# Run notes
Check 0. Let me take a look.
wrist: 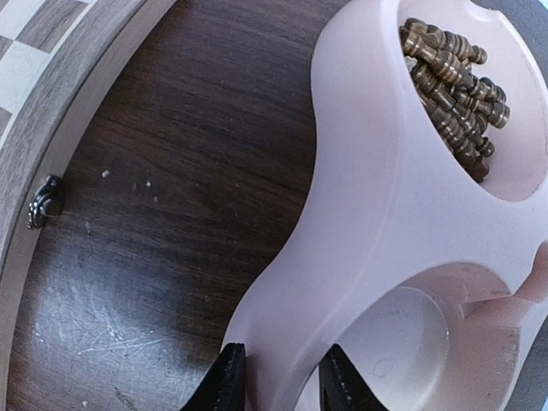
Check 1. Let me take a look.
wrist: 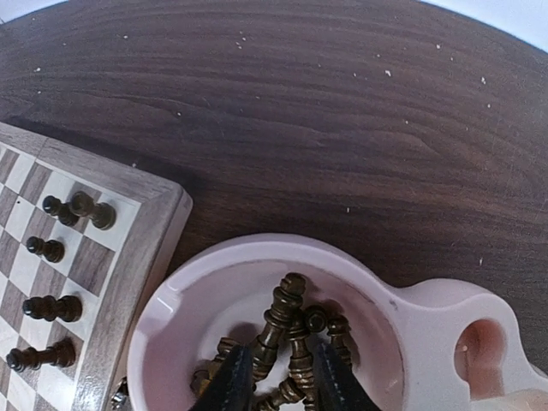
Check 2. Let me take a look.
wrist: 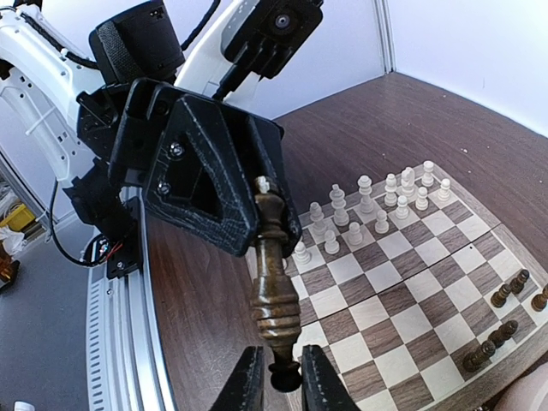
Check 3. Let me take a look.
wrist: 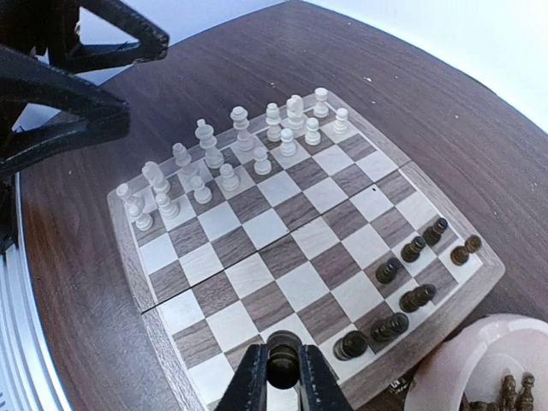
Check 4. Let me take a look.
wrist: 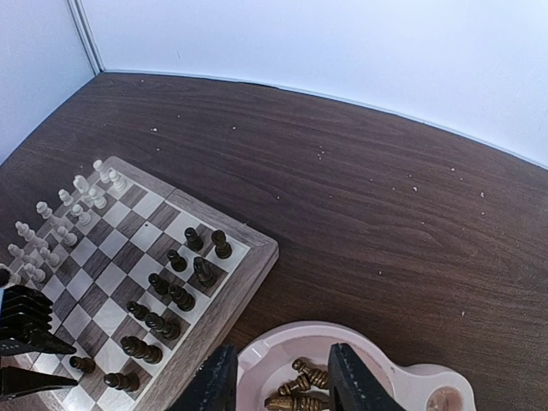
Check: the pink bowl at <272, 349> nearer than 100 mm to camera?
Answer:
No
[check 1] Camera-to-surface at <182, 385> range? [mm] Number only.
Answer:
134
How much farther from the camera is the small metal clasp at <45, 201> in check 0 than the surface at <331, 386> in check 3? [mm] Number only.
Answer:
30
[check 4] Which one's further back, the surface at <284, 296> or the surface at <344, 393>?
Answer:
surface at <284, 296>
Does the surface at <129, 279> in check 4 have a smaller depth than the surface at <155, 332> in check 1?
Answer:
No
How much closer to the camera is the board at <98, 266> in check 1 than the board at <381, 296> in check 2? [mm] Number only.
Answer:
107
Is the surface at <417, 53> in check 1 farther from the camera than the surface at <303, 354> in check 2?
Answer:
Yes
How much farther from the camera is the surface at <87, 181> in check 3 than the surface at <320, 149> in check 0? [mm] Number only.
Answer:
194
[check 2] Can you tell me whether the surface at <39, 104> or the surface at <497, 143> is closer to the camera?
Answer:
surface at <39, 104>
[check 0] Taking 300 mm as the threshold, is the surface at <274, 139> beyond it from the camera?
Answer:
No
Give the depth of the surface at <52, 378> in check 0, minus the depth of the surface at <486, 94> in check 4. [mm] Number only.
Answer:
-278
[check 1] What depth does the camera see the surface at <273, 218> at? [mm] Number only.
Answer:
186
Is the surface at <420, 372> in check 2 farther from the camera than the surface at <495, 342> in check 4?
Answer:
No
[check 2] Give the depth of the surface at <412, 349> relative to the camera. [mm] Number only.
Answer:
212
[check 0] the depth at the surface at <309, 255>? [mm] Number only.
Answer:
102
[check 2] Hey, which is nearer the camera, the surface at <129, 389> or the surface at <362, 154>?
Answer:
surface at <129, 389>
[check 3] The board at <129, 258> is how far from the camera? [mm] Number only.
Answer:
234
